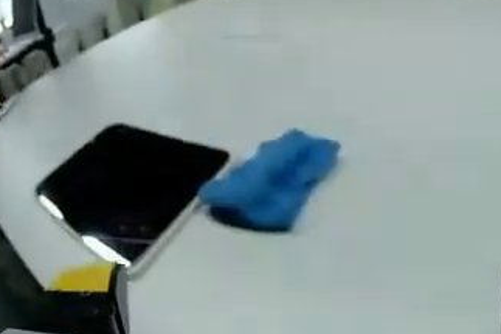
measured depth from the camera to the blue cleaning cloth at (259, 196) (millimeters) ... 245
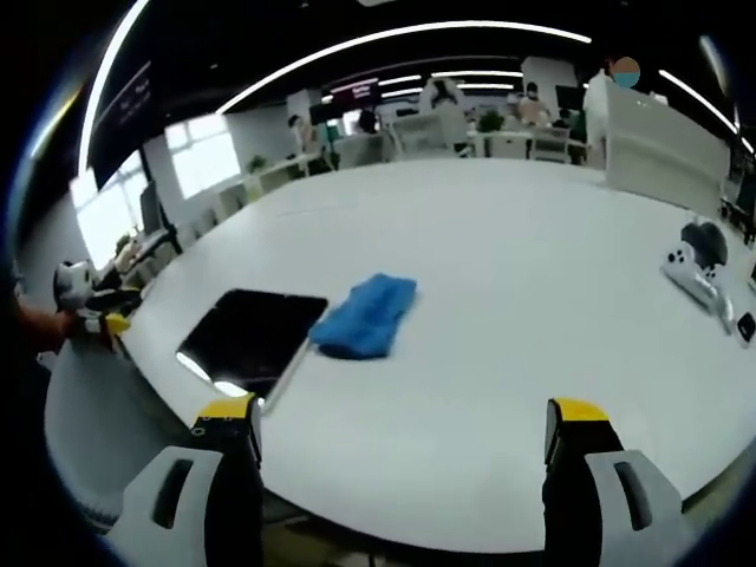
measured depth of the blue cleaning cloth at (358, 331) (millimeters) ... 226
